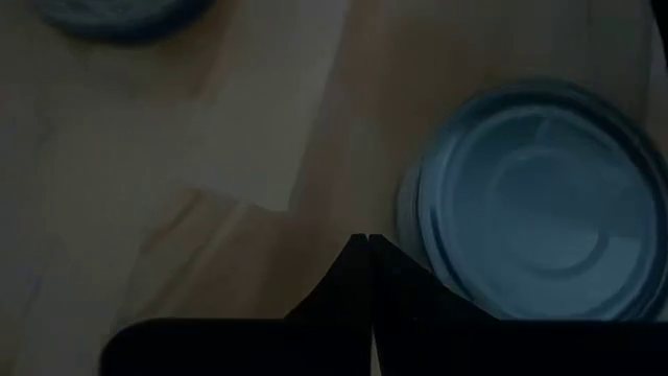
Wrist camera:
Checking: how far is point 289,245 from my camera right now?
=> ~12.5 cm
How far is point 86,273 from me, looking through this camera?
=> ~11.7 cm
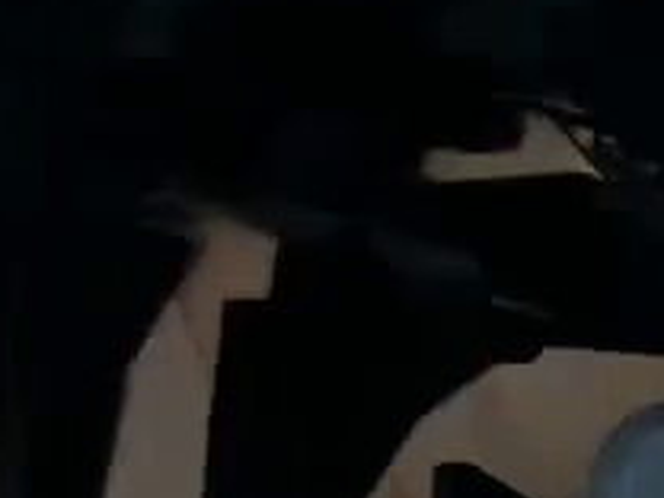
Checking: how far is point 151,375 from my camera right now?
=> ~32.9 cm
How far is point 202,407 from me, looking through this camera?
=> ~32.1 cm
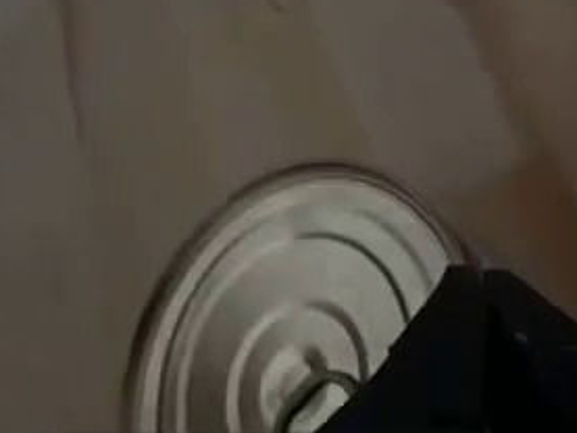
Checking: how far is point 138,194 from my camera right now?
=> ~23.0 cm
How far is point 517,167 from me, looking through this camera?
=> ~18.0 cm
